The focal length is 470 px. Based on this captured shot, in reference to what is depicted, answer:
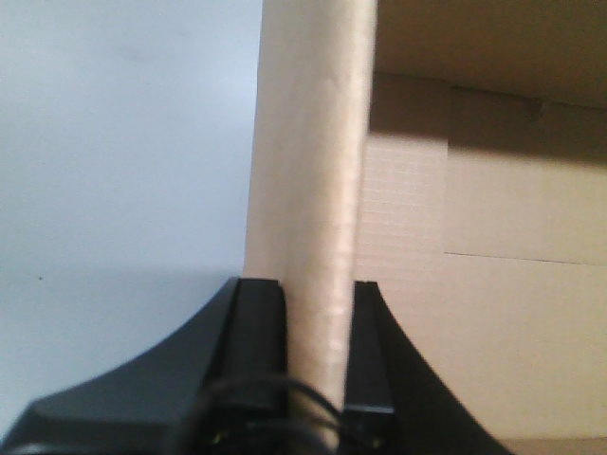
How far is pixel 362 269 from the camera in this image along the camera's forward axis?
1.080 ft

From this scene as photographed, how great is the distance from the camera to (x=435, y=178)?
13.37 inches

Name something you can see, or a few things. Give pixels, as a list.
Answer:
- smooth pale counter (114, 170)

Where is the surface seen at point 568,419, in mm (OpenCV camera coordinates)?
(200, 156, 343)

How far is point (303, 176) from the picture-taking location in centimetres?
10.3

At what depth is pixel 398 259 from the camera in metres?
0.33

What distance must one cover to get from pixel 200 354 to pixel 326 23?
7.0 centimetres

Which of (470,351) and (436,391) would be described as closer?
(436,391)

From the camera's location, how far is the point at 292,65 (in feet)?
0.40

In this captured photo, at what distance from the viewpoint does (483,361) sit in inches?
13.27

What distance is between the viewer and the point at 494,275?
13.59 inches

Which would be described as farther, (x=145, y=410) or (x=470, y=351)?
(x=470, y=351)

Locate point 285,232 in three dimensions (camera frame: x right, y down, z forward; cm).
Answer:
(-0.2, 0.7, 11.4)

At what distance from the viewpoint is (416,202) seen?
1.090 ft

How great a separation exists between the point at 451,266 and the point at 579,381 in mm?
130

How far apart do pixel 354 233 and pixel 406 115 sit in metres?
0.27

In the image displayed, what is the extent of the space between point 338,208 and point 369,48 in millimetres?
32
